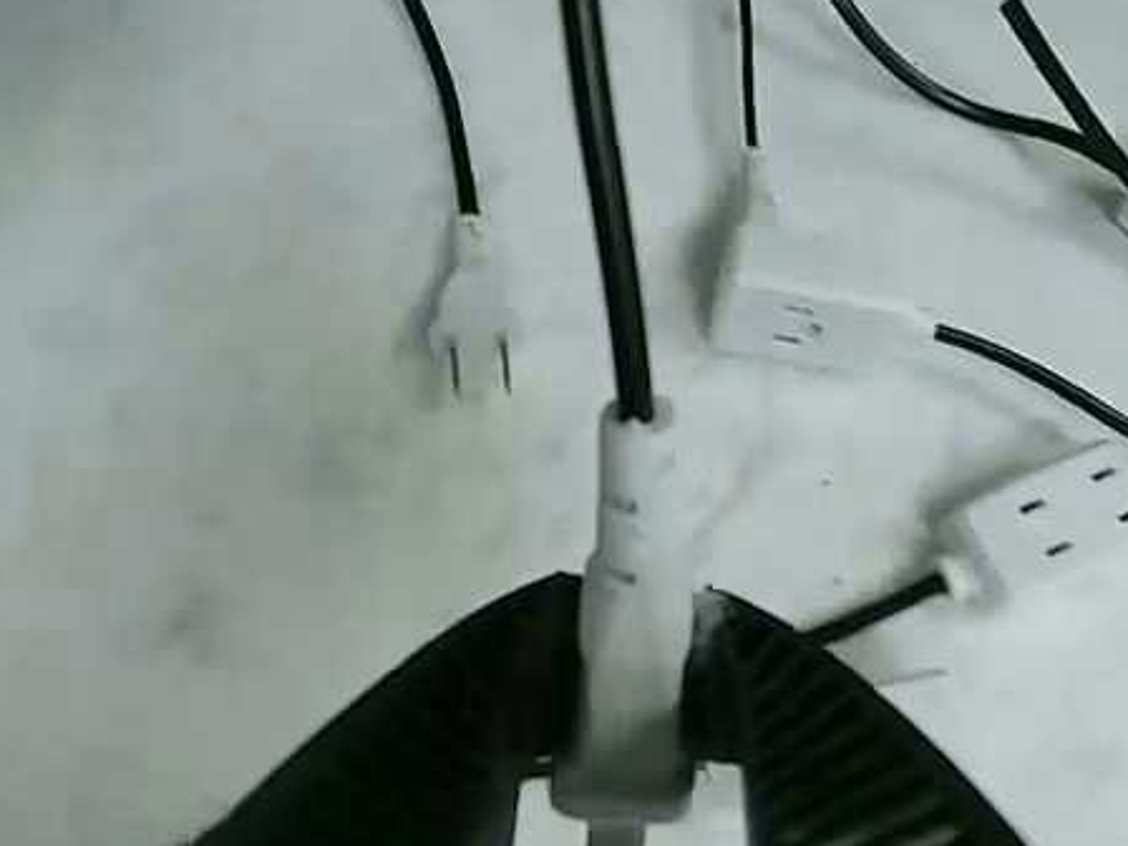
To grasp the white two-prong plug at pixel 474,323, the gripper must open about 2 centimeters.
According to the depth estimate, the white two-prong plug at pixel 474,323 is 29 centimeters from the camera.
